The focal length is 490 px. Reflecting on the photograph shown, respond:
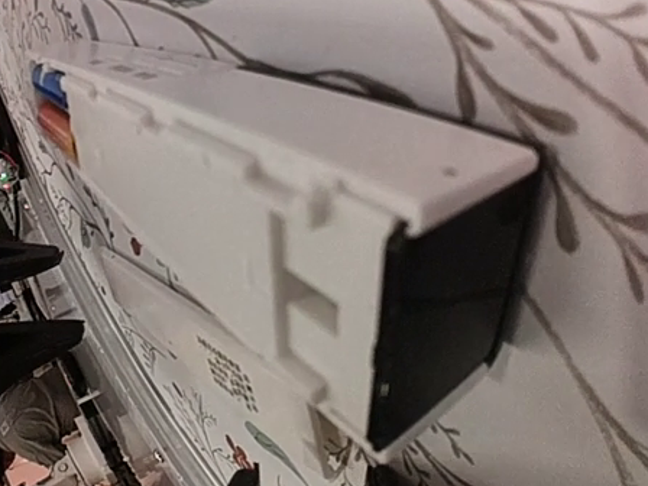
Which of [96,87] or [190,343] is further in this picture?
[190,343]

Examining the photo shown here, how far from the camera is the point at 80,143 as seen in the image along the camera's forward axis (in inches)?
3.60

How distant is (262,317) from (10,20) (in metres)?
0.325

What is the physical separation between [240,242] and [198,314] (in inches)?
3.65

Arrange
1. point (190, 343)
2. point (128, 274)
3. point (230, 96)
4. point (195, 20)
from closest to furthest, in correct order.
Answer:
point (230, 96) < point (195, 20) < point (190, 343) < point (128, 274)

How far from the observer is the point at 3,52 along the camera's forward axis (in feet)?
1.028

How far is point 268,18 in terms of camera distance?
70 mm

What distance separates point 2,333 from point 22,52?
16.6 centimetres

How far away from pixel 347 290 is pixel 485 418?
41 mm

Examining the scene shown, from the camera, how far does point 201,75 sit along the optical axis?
68 mm

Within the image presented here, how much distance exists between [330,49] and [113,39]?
8.9 centimetres

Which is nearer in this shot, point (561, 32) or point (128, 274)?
point (561, 32)

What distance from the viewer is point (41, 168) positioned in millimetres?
305

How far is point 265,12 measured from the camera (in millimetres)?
70

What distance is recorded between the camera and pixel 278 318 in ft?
0.159

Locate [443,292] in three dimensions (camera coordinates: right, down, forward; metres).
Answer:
(0.010, 0.004, 0.041)

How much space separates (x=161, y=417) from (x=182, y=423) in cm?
4.3

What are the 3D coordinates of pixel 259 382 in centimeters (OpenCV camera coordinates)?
(-1.6, 3.5, 12.1)

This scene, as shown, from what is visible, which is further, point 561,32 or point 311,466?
point 311,466

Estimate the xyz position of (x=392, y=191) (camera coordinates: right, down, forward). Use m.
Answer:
(0.005, -0.004, 0.034)

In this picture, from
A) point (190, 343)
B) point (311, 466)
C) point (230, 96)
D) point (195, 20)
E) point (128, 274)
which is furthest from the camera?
point (128, 274)

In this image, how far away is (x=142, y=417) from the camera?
0.308 meters

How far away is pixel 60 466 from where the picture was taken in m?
0.885
